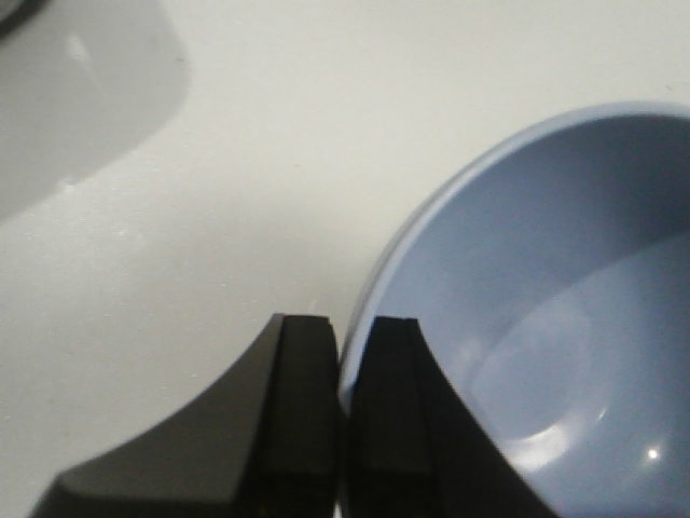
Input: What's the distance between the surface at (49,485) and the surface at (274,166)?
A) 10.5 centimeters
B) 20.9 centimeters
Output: B
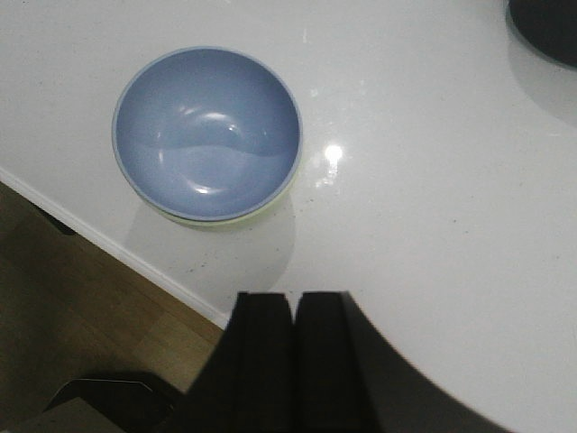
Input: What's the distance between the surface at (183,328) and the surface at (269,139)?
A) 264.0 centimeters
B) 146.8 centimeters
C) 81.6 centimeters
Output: C
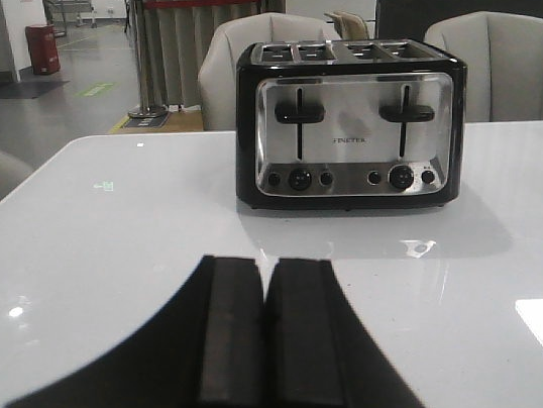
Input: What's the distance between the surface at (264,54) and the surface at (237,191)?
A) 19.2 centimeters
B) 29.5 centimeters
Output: A
